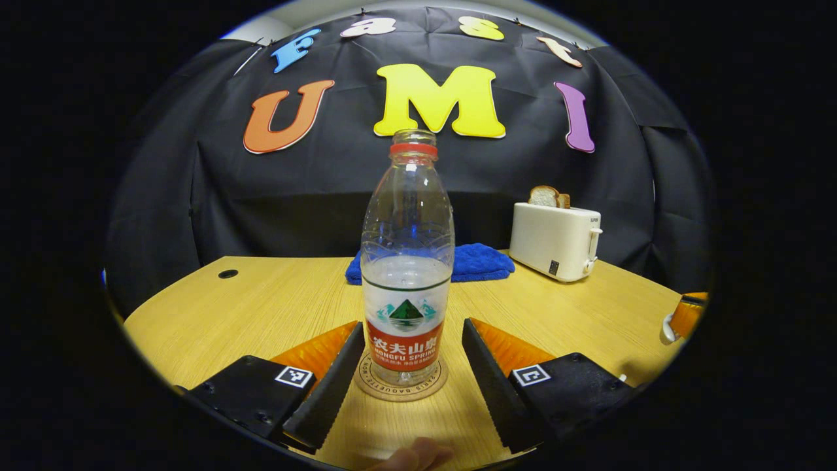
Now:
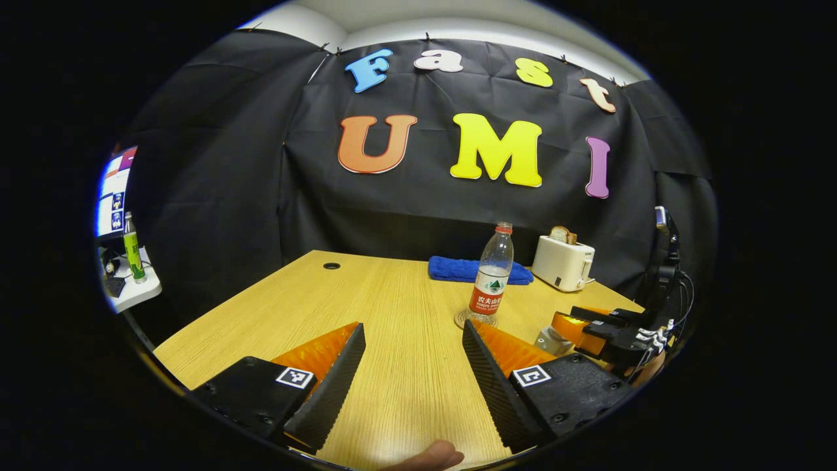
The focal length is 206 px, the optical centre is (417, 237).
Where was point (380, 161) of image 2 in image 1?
[286, 135]
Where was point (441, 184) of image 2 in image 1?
[362, 148]
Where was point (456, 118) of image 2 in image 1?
[381, 70]
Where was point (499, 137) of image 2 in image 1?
[439, 83]
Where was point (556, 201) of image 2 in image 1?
[530, 154]
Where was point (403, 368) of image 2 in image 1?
out of view
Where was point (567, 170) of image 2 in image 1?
[538, 118]
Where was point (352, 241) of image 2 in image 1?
[263, 239]
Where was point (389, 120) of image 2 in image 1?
[302, 89]
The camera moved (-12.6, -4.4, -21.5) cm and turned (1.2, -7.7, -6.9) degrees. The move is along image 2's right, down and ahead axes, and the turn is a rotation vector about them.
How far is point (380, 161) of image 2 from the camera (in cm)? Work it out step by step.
Same point in image 1: (286, 135)
Lens distortion: too large to triangulate
Depth ~ 68.0 cm
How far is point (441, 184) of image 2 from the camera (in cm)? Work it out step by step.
Same point in image 1: (362, 148)
Lens distortion: too large to triangulate
Depth ~ 68.1 cm
